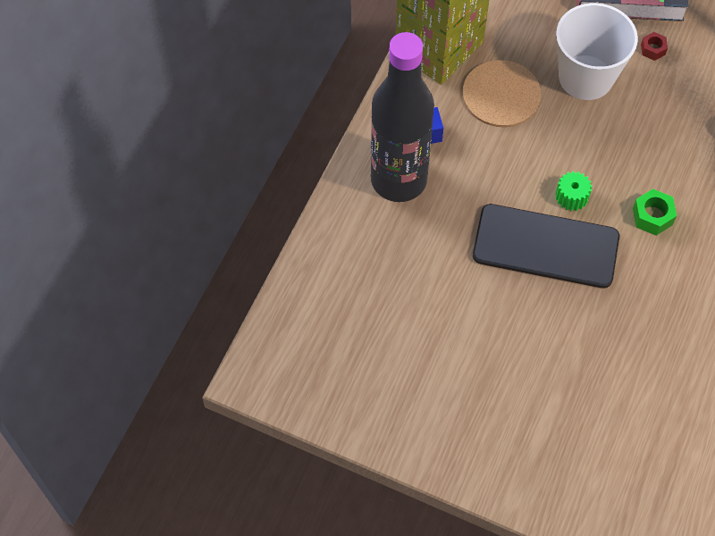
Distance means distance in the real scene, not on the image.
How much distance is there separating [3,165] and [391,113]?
0.47 meters

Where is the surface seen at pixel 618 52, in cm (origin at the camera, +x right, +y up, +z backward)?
(28.1, 23.3, -143.3)

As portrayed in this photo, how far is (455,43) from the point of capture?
140.8 centimetres

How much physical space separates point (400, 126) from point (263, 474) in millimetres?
1064

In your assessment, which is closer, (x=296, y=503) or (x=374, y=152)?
(x=374, y=152)

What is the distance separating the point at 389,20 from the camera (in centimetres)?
261.0

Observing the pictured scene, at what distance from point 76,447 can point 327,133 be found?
0.80 m

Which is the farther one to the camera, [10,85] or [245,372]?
[10,85]

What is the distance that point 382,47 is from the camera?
2.58m

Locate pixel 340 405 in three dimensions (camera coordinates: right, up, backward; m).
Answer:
(-0.016, -0.133, -1.285)

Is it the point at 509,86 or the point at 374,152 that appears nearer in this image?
the point at 374,152

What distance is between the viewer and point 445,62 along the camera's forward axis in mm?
1420

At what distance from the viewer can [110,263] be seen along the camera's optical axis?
1.87 meters

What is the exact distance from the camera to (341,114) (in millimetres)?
2511

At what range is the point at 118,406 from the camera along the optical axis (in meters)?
2.14

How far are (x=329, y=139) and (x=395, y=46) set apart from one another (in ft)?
4.25

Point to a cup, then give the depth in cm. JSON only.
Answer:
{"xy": [593, 46], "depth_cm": 145.4}

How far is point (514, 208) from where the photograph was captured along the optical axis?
4.510 feet

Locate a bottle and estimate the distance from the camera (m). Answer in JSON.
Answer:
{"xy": [401, 124], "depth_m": 1.259}
